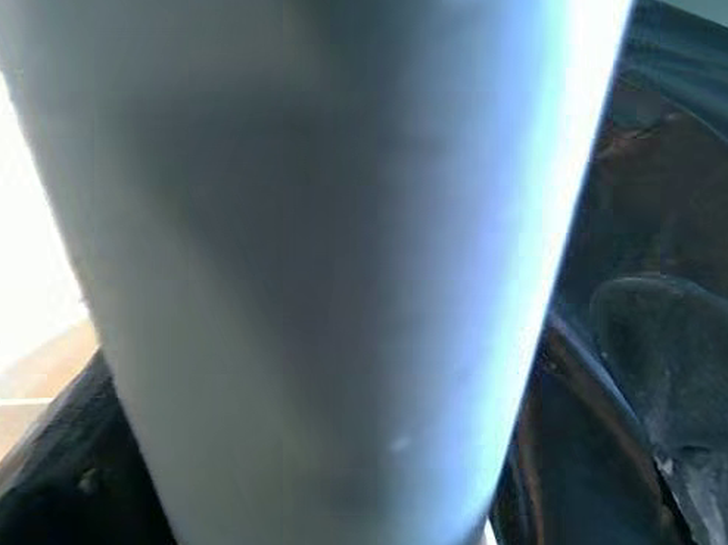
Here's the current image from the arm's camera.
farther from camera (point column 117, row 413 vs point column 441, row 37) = point column 117, row 413
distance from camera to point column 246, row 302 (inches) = 2
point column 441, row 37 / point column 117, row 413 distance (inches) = 2
